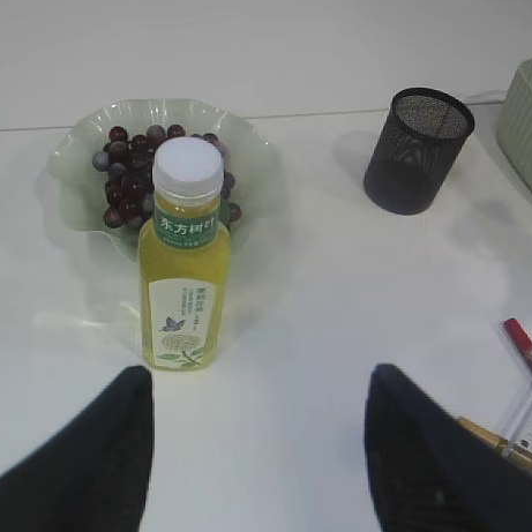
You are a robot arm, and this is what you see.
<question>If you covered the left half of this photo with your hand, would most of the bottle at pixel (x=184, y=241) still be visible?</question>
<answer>no</answer>
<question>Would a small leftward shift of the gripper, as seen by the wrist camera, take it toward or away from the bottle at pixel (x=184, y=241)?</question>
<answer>toward</answer>
